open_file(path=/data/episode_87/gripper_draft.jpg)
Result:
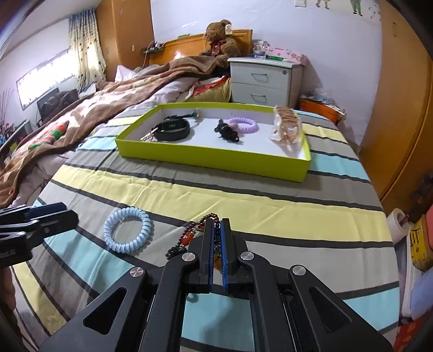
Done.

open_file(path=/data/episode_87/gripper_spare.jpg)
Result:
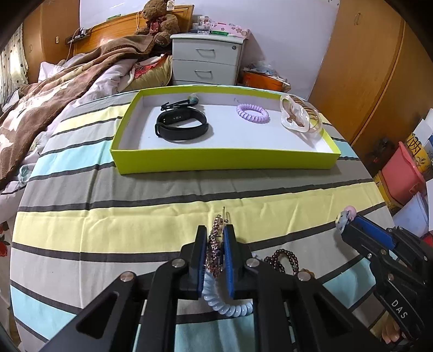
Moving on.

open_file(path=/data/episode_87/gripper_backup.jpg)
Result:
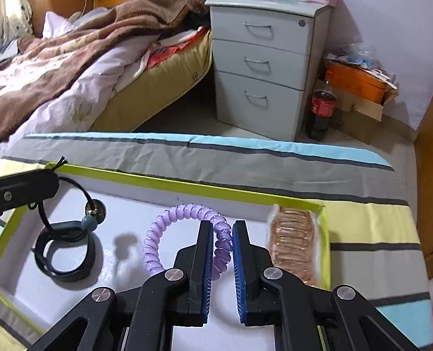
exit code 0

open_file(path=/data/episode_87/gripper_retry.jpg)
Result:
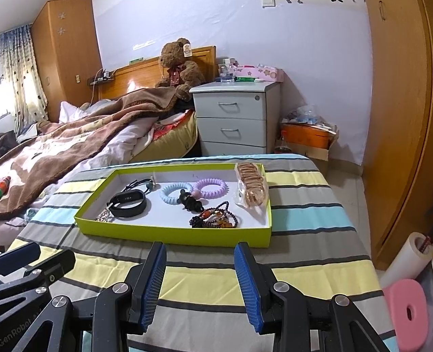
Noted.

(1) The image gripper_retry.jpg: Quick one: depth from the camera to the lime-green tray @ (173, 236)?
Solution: 23.6 centimetres
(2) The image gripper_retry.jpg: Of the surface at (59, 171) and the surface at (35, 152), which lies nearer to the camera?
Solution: the surface at (59, 171)
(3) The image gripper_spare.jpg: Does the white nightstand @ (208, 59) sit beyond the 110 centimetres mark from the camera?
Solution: no
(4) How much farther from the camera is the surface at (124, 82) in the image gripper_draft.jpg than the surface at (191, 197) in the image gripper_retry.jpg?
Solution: 84.9 centimetres
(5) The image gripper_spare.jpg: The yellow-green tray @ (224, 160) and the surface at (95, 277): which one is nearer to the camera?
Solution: the surface at (95, 277)
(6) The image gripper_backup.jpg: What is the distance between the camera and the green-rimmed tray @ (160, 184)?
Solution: 19.2 centimetres
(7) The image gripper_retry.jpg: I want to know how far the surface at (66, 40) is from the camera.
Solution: 142.5 centimetres
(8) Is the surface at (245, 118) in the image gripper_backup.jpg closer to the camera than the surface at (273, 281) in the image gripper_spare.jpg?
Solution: no
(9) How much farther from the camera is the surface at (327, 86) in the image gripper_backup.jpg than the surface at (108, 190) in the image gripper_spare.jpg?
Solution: 70.9 centimetres
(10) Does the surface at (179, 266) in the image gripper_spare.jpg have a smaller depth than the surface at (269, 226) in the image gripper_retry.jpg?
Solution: yes
